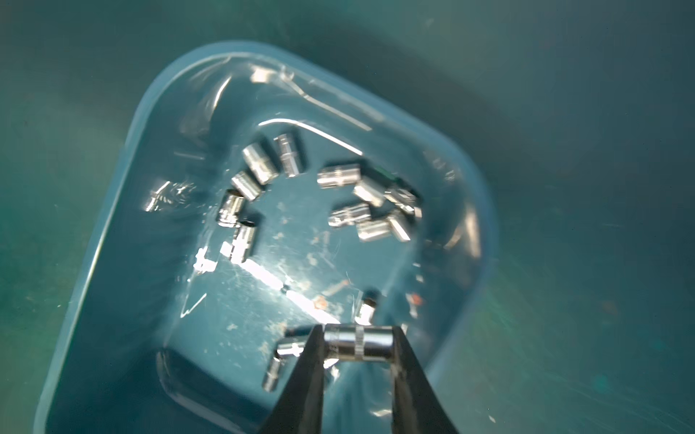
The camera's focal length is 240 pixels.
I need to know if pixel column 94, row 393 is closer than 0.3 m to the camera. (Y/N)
Y.
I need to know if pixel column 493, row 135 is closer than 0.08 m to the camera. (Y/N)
N.
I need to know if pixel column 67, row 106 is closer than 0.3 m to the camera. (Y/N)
Y.
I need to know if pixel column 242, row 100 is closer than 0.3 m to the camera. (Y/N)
Y.
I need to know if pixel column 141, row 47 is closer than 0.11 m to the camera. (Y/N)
N.
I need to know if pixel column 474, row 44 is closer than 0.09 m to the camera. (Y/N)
N.
